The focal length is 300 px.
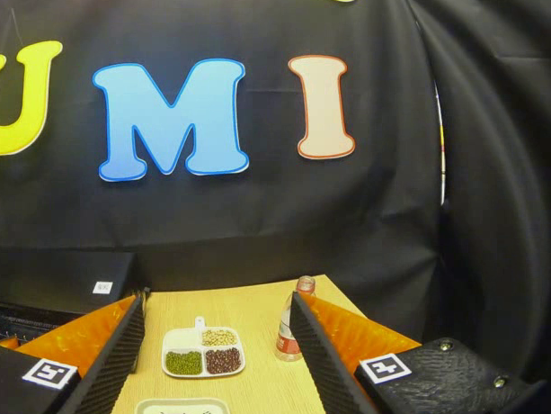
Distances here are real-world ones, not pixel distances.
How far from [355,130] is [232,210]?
1.288ft

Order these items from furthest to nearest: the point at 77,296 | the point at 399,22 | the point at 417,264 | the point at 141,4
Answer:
the point at 417,264 > the point at 399,22 > the point at 141,4 > the point at 77,296

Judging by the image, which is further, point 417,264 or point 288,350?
point 417,264

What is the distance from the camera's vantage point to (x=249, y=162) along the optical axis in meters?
0.65

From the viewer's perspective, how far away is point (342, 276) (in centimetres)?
82.9

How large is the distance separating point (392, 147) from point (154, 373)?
32.51 inches

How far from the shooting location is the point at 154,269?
2.161 feet

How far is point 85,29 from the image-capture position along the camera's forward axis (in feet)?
1.39

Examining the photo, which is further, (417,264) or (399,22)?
(417,264)

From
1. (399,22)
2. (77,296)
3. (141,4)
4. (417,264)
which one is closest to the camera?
(77,296)

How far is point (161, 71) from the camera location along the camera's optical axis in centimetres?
52.2

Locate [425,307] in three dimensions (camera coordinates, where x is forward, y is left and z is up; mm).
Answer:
(921, -587, -431)

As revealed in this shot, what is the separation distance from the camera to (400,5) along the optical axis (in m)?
0.62

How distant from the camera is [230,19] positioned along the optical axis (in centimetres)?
53.3

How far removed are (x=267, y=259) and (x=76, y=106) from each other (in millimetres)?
634

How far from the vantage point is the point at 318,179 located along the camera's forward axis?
0.72 m

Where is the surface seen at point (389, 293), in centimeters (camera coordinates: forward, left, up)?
(86.7, -39.1, -32.7)

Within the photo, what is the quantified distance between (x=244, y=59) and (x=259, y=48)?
5.3 cm

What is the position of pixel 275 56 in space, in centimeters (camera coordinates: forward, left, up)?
(59.2, -1.7, 39.7)

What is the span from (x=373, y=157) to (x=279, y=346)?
57.1 cm

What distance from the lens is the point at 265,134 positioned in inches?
25.24

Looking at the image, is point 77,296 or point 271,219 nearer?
point 77,296

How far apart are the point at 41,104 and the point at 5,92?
12.4 cm
